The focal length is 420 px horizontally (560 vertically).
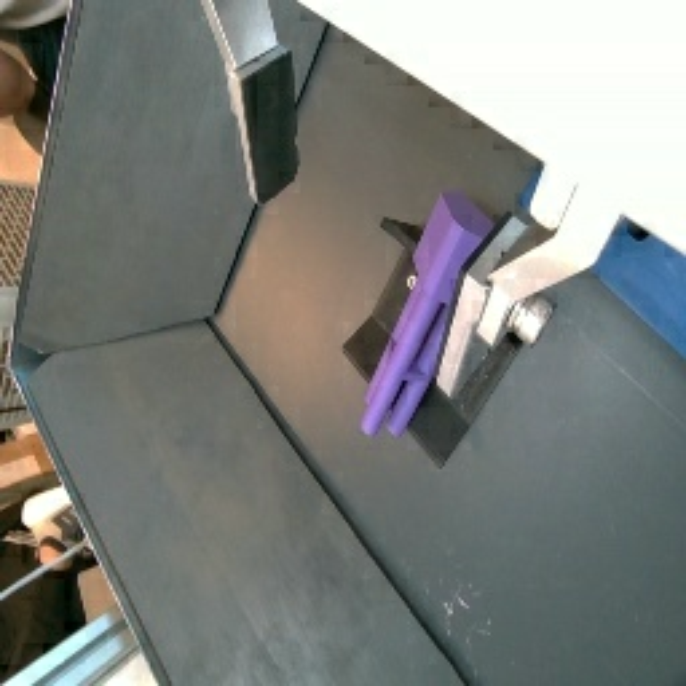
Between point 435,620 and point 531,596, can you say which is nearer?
point 531,596

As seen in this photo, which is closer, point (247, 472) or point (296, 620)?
point (296, 620)

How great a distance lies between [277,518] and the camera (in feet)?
1.441

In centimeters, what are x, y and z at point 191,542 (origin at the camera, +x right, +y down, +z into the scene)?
(-14.9, 15.6, 43.3)

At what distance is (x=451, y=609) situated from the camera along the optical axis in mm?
394

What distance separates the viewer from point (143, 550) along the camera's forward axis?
43.2 cm

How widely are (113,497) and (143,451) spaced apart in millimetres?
46

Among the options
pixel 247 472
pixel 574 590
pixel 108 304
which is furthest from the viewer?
pixel 108 304

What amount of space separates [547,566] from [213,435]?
1.137 ft

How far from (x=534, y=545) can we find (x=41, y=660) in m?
0.468

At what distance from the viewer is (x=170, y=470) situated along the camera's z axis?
1.512ft

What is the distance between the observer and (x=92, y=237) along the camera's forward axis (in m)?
0.466

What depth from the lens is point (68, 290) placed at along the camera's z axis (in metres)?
0.488

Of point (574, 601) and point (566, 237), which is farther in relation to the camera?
point (574, 601)

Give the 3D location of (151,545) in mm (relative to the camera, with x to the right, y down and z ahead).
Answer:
(-192, 158, 433)

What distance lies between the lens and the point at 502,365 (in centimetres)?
34.6

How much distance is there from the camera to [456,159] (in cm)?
35.9

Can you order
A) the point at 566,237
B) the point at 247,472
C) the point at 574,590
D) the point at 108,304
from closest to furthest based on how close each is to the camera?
the point at 566,237, the point at 574,590, the point at 247,472, the point at 108,304

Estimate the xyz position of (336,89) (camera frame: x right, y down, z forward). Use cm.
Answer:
(0.1, -18.8, 41.3)

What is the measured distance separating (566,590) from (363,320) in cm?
24.8

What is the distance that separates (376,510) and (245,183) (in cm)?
29.7

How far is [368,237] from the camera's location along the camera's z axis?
0.408 metres

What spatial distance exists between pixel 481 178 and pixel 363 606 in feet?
1.041
